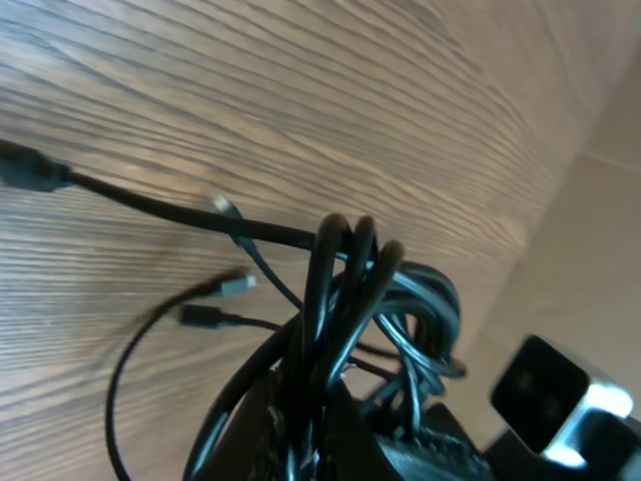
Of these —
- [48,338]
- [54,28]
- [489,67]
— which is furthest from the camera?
[489,67]

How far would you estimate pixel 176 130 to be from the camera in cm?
22.1

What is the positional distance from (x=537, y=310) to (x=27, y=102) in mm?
856

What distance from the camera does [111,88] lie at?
0.190 meters

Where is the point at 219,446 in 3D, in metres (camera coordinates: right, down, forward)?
(-0.014, 0.030, 0.062)

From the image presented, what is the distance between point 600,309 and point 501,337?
17.6 cm

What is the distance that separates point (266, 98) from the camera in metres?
0.251

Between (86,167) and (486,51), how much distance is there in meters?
0.361

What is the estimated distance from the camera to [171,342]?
28.8 cm

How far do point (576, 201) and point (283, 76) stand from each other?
2.384 ft

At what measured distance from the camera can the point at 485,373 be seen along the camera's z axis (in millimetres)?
867

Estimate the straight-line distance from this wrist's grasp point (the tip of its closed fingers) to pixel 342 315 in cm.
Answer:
1.9

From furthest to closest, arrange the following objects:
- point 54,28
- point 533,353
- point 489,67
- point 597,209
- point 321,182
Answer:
point 597,209 > point 489,67 > point 321,182 > point 533,353 > point 54,28

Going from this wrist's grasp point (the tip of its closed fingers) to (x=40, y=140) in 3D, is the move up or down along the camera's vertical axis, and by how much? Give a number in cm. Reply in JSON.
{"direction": "up", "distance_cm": 7.6}

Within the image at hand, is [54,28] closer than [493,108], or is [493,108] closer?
[54,28]

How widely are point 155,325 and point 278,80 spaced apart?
168 mm

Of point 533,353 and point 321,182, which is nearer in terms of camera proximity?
point 533,353

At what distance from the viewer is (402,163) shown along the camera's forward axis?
388 millimetres

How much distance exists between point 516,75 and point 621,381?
57.3 centimetres

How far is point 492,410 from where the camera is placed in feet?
2.797

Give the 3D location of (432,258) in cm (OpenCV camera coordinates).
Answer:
(13.6, 2.2, 53.6)

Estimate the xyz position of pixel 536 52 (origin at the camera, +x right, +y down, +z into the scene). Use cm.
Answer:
(23.7, -20.6, 48.0)

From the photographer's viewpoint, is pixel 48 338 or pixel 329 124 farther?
pixel 329 124

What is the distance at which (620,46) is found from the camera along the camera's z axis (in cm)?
67.9

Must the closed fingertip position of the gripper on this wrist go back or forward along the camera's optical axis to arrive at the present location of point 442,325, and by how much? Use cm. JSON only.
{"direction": "forward", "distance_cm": 5.2}

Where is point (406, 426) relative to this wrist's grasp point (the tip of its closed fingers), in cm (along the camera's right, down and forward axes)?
(3.7, 3.8, 7.2)

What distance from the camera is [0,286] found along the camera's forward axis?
7.63 inches
